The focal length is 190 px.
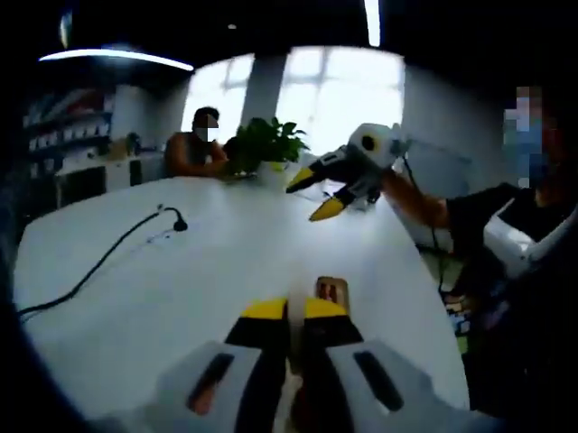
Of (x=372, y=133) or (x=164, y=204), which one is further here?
(x=164, y=204)

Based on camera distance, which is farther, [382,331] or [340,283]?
[340,283]

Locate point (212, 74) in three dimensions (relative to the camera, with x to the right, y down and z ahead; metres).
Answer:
(-1.631, -2.822, 2.730)

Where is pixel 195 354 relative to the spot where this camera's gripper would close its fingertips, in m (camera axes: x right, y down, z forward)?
(-0.033, -0.001, -0.077)

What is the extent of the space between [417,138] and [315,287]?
8.886ft

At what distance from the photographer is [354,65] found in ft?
6.652

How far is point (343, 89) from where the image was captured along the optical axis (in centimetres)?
221.2

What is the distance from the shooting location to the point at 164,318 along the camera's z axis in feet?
0.559

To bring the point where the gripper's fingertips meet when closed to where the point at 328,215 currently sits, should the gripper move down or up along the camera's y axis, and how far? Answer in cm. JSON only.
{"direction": "up", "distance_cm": 5.1}

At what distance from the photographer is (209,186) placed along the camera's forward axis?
2.695 ft

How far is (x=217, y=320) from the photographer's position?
19.5cm

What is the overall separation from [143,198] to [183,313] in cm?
59.2

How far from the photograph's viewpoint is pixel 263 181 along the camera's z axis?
38.31 inches

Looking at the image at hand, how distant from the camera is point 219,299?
0.232 meters

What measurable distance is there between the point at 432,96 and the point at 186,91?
15.344ft

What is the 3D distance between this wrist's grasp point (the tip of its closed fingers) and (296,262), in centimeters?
23.2

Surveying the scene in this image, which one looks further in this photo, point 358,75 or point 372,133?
point 358,75

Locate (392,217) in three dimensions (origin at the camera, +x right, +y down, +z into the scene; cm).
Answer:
(43.7, 1.0, 76.6)

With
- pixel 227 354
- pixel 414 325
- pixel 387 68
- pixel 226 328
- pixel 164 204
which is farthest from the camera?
pixel 387 68

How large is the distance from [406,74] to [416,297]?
3.048 meters

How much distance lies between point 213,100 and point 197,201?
10.938 feet

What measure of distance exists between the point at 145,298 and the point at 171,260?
0.105 metres

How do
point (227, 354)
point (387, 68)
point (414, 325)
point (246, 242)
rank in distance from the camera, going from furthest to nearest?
1. point (387, 68)
2. point (246, 242)
3. point (414, 325)
4. point (227, 354)

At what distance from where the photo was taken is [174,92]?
10.185ft

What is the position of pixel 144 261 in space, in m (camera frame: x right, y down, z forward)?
(-0.272, 0.083, 0.258)

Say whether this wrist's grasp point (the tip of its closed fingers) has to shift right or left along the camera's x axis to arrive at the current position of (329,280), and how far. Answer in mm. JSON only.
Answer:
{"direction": "right", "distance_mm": 57}

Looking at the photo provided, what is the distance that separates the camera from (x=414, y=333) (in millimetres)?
192
